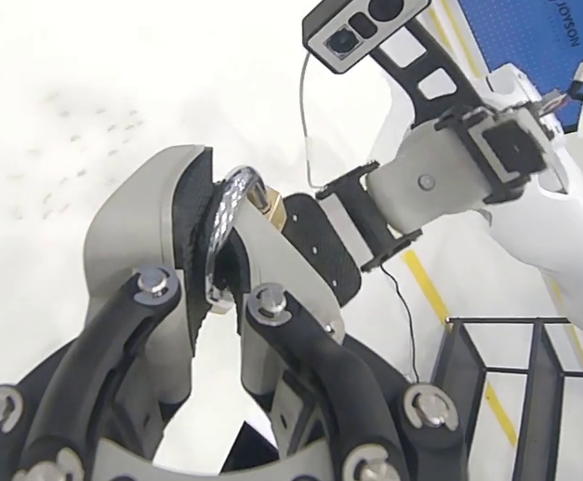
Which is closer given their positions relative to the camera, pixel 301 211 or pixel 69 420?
pixel 69 420

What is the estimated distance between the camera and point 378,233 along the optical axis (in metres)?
0.252

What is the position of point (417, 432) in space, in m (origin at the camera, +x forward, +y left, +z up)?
(0.079, -0.020, -0.031)

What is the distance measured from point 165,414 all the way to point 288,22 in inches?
19.69

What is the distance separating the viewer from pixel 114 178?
308 millimetres

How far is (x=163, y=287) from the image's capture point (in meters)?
0.090

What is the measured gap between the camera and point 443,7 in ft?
8.409

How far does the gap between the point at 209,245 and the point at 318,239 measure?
145mm

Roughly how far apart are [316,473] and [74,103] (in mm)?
294

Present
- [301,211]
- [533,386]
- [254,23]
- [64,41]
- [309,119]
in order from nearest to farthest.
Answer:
[301,211]
[64,41]
[254,23]
[309,119]
[533,386]

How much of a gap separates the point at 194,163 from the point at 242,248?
0.025 meters

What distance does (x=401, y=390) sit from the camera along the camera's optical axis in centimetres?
8.7

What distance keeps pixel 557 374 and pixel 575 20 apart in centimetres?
175.3

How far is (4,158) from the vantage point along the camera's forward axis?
246 millimetres

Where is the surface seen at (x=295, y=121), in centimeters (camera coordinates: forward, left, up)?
(49.7, -0.5, 13.4)

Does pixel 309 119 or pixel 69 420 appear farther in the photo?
pixel 309 119

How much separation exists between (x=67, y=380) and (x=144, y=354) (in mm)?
17

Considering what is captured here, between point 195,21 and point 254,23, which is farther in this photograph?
point 254,23

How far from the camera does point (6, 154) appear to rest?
0.247m

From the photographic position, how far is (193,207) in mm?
107

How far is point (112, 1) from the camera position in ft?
1.027

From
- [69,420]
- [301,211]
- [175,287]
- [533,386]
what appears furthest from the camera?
[533,386]

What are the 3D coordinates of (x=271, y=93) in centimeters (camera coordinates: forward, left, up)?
(46.7, 2.0, 15.7)
